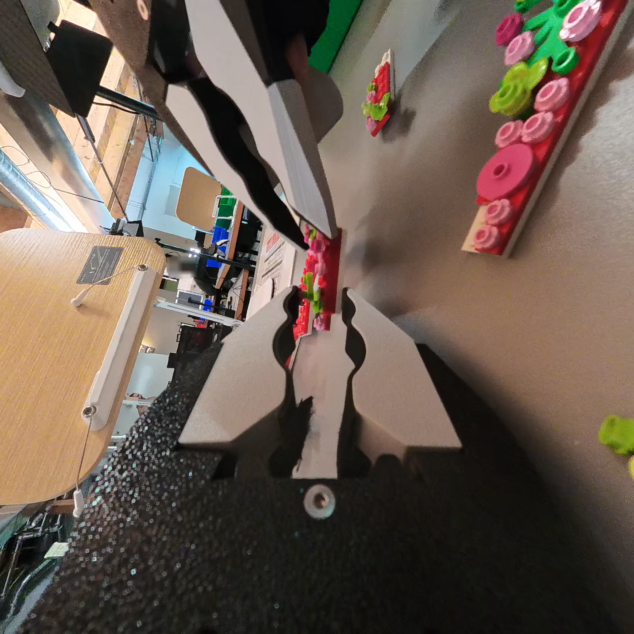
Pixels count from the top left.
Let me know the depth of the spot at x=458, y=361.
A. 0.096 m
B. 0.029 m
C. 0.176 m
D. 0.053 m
A. 0.096 m
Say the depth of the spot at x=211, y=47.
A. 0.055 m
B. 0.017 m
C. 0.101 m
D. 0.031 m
C. 0.101 m
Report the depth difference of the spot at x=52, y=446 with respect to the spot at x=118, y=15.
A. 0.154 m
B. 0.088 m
A. 0.154 m
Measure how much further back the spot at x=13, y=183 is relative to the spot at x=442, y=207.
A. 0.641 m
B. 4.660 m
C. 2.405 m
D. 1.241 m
C. 2.405 m
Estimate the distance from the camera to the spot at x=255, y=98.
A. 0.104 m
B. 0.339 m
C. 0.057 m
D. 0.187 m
A. 0.104 m
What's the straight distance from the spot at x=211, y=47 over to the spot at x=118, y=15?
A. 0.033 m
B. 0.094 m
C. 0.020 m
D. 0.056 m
D. 0.056 m
